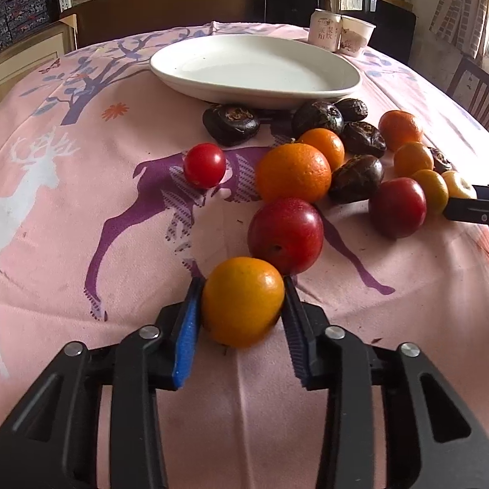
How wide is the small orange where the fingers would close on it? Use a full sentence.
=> Width-wise, the small orange comes in at 3.3 centimetres.
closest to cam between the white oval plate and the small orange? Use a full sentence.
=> When the white oval plate and the small orange are compared by distance to the camera, the closer is the small orange.
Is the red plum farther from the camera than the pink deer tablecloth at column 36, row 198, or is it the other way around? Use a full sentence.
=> Of the red plum and the pink deer tablecloth, the one farther from the camera is the pink deer tablecloth.
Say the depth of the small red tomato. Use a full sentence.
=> The small red tomato has a depth from the camera of 15.6 centimetres.
